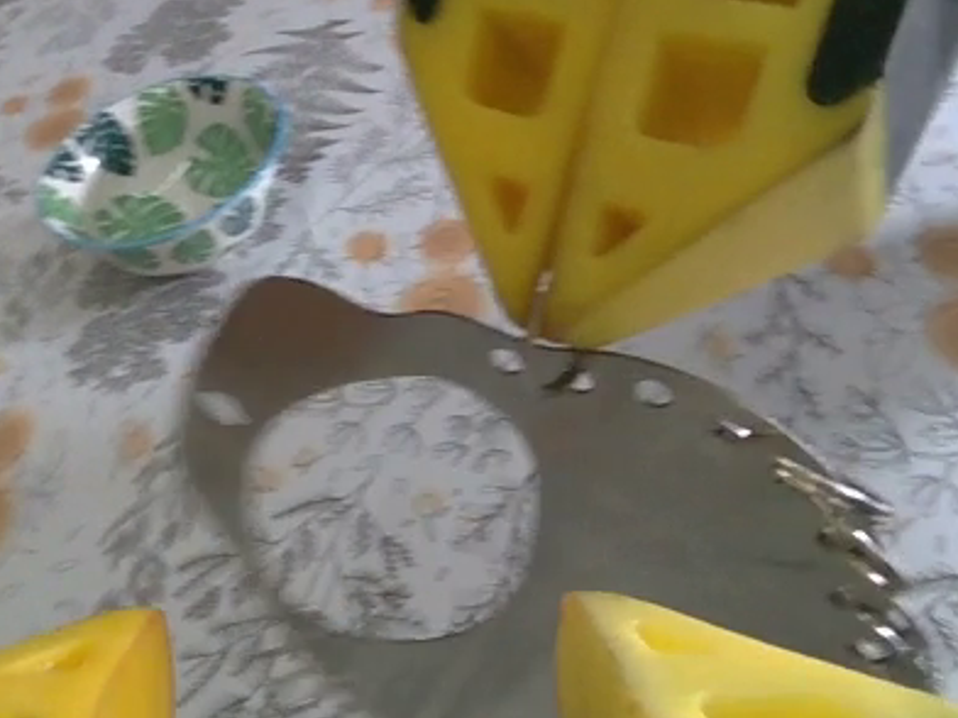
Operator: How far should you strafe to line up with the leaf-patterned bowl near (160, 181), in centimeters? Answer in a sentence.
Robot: Laterally, the leaf-patterned bowl near (160, 181) lies away from the gripper tips by 10.0 centimeters to the left.
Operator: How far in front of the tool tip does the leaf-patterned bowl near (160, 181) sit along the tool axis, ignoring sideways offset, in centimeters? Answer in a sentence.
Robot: The leaf-patterned bowl near (160, 181) lies ahead of the gripper tips, along the gripper axis, by 40.4 centimeters.
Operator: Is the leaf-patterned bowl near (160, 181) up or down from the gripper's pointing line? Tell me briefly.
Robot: The gripper should go down.
